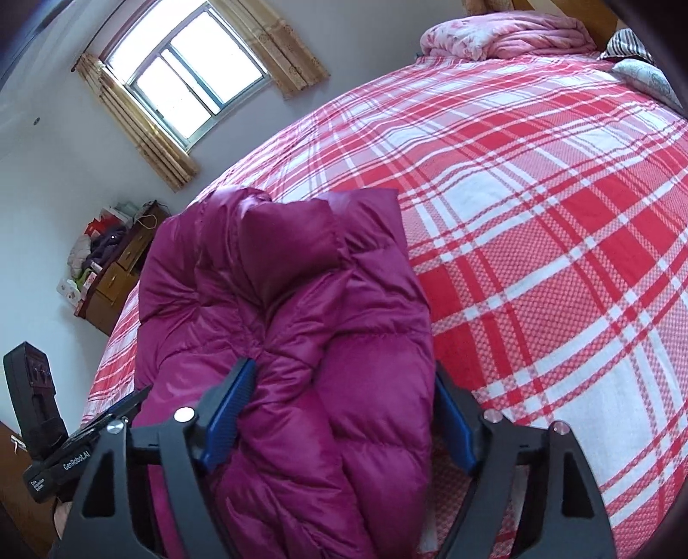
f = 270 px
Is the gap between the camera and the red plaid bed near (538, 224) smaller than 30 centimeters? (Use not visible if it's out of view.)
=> yes
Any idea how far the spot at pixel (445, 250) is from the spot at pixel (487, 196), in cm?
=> about 5.7 centimeters
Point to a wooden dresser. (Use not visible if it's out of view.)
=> (112, 275)
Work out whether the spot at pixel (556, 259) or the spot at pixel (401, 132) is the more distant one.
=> the spot at pixel (401, 132)
